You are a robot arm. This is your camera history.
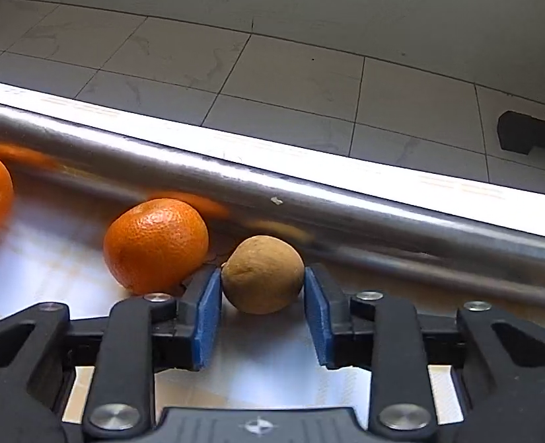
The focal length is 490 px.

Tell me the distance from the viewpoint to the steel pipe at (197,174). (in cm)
17.3 cm

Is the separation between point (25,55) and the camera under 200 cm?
yes

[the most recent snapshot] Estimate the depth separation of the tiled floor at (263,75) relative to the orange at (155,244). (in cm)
92.0 cm

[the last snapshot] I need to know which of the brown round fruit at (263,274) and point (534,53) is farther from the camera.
point (534,53)

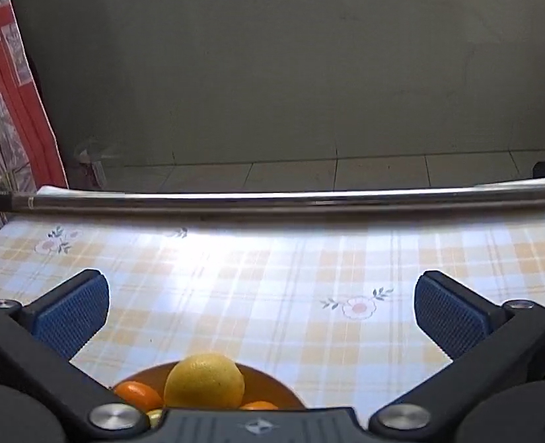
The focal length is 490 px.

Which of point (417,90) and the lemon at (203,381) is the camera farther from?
point (417,90)

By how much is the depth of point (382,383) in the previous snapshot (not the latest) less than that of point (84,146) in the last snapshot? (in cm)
167.0 cm

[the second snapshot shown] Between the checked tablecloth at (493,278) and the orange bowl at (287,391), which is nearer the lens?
the orange bowl

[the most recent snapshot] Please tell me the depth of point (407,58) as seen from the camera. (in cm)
136.3 cm

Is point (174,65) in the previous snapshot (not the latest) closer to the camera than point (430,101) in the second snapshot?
yes

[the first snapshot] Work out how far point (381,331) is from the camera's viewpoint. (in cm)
8.4 cm

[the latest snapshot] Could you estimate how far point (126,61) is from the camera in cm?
152.8 cm

